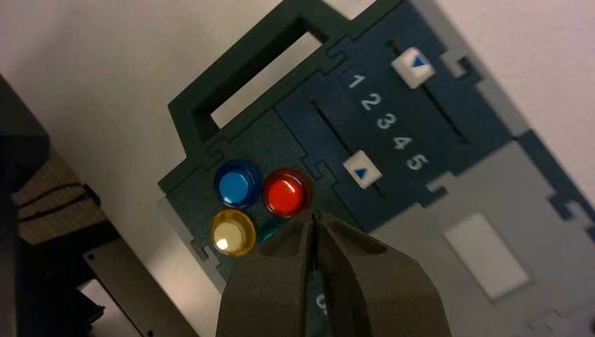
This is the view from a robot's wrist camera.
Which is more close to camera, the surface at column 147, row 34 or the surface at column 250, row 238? That would be the surface at column 250, row 238.
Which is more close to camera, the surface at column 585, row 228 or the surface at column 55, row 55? That would be the surface at column 585, row 228.
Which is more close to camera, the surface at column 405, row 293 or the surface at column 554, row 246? That would be the surface at column 405, row 293.
